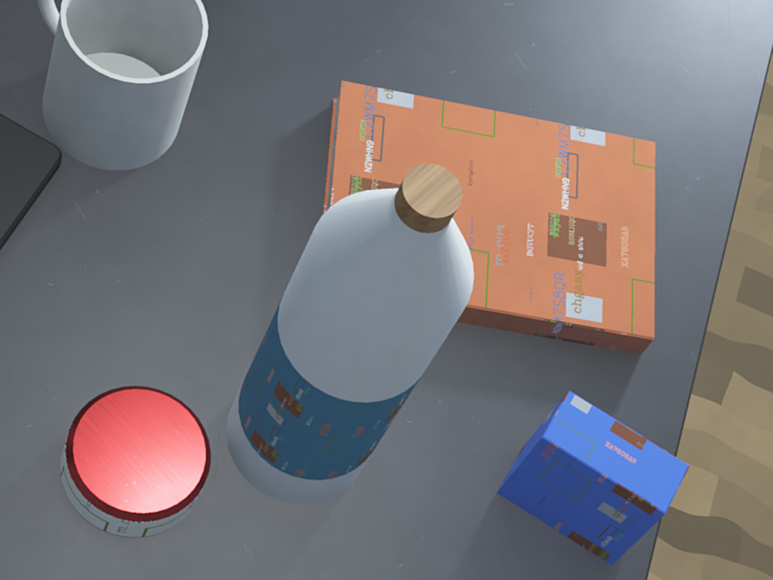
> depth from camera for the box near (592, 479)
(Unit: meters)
1.22
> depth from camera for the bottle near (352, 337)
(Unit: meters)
1.06
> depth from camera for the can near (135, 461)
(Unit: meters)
1.20
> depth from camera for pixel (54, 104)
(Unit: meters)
1.30
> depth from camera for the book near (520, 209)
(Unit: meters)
1.36
